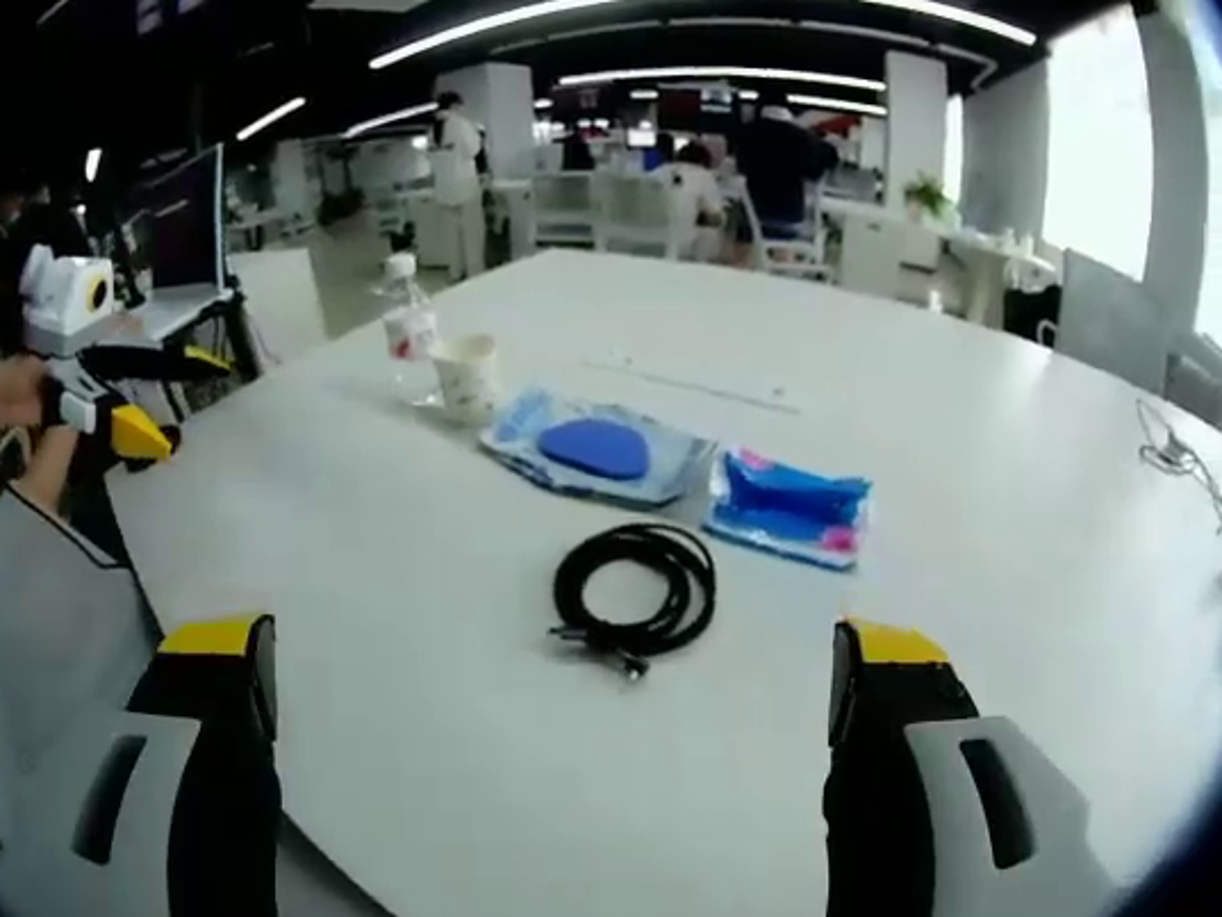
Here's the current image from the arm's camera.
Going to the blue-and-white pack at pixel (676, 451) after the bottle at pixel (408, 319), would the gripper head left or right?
right
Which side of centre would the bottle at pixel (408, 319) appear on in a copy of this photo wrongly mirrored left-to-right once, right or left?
right
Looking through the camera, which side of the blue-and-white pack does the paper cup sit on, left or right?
left
